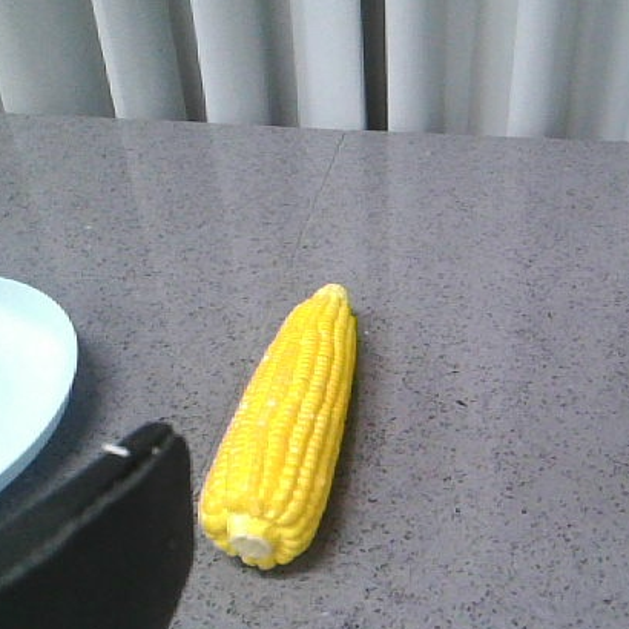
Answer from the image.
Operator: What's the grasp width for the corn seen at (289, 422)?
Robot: 5.1 centimetres
